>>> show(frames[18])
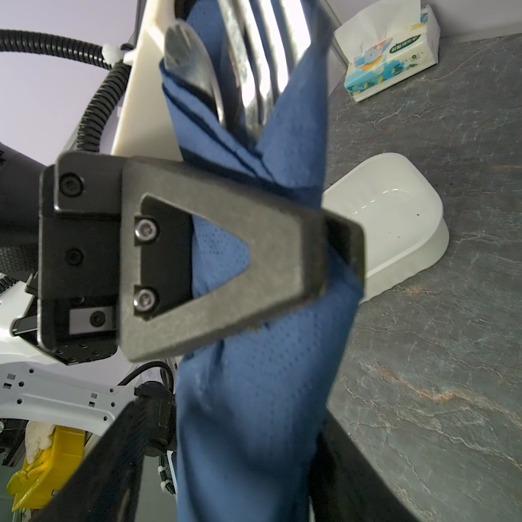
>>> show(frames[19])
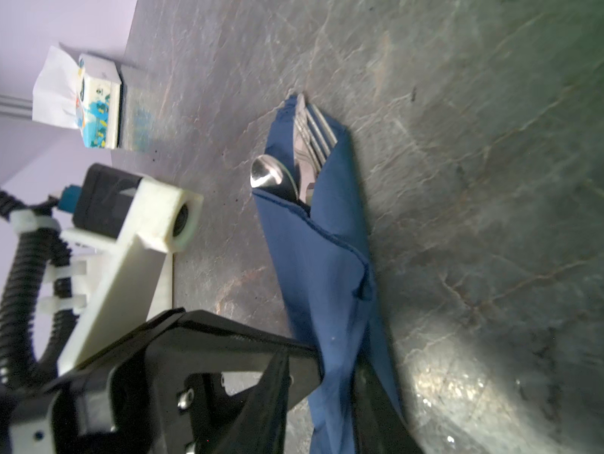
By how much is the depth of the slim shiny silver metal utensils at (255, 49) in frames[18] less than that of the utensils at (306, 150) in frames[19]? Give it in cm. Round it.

7

